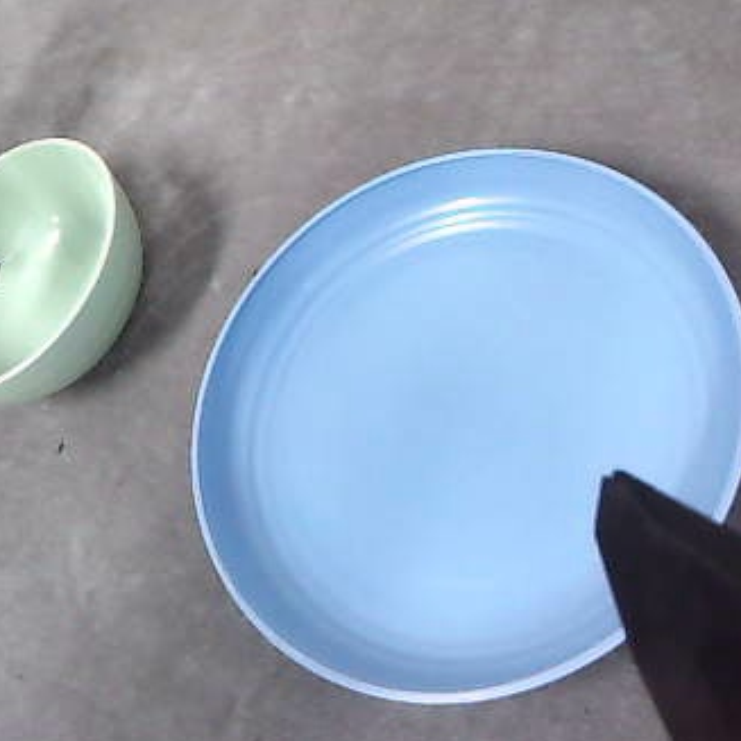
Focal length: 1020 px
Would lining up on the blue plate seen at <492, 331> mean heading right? yes
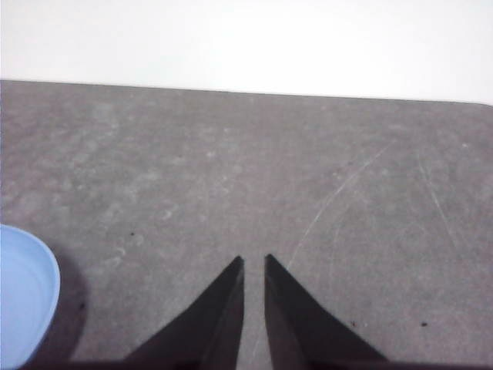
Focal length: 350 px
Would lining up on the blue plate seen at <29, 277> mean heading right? no
